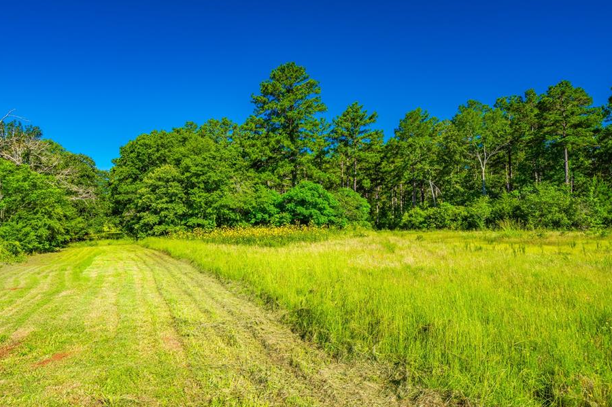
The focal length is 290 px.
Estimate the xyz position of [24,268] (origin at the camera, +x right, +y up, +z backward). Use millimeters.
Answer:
(-12196, -2806, -12548)

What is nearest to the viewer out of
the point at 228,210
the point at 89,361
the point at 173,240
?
the point at 89,361

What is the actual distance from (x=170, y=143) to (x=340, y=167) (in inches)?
986

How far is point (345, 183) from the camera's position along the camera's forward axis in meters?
45.1

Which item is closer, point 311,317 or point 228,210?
point 311,317

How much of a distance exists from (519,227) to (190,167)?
29571mm

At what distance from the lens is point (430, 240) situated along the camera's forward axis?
2125cm

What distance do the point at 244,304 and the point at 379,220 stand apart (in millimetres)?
43686

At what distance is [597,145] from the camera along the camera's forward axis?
34753 millimetres

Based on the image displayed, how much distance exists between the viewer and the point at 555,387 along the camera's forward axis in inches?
121

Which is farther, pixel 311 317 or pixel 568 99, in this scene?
pixel 568 99

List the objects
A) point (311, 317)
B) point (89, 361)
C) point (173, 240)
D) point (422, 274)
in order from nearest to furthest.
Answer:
point (89, 361) → point (311, 317) → point (422, 274) → point (173, 240)

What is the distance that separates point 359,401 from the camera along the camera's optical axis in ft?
10.9

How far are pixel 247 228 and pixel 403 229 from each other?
23232mm

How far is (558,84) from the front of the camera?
109 ft

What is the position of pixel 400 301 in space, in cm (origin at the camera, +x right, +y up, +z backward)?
(175, -181, -552)

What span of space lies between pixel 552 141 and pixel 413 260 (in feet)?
118

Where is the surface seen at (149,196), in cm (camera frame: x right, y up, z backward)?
(-1512, 70, -2801)

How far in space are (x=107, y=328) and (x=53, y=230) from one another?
20.5 meters

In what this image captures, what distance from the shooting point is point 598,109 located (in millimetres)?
32971

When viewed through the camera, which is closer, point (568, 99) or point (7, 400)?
point (7, 400)

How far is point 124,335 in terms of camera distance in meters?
4.85

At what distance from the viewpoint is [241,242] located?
1815 cm
